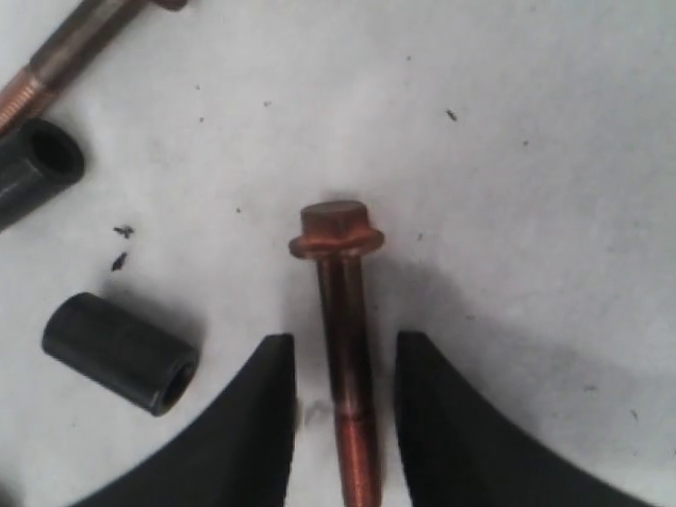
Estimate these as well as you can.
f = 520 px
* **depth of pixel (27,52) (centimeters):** 13.5
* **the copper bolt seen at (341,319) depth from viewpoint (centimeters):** 11.5
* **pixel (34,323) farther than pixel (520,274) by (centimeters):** 3.7
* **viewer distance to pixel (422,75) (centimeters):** 11.2
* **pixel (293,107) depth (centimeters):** 12.0
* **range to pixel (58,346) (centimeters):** 12.9
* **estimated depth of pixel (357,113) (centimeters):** 11.7
